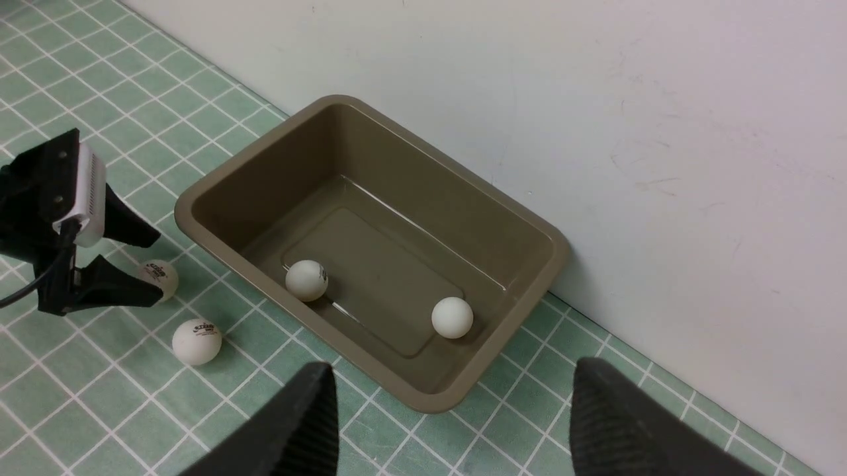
[INFO] required jaw opening for the table tennis ball at x=451, y=311 (millimeters): 39
